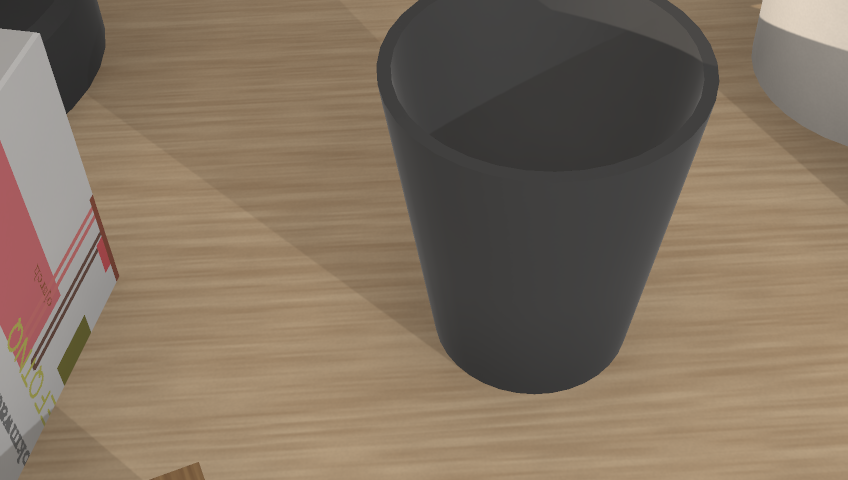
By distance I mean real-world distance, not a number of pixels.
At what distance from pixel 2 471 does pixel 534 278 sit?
129 millimetres

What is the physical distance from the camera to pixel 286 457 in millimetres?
278

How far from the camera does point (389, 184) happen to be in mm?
340

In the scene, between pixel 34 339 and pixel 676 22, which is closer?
pixel 676 22

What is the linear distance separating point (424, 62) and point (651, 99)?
0.053 meters

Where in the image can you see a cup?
(551, 105)

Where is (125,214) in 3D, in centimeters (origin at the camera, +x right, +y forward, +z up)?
(-8.5, 33.4, 0.7)

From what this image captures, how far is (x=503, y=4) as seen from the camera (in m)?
0.271

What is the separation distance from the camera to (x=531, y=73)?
0.283 metres

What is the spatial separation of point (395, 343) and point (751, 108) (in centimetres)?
13.9

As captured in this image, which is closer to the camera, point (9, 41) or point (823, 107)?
point (9, 41)

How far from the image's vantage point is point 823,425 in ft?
0.919

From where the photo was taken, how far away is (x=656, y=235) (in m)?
0.253

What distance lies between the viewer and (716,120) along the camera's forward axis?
1.165 feet

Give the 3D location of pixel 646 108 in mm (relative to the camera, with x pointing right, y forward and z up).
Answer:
(52, 272, 30)

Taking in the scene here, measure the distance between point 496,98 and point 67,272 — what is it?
0.113 m

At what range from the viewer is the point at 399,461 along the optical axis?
0.907ft

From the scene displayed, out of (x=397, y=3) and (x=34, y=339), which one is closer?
(x=34, y=339)
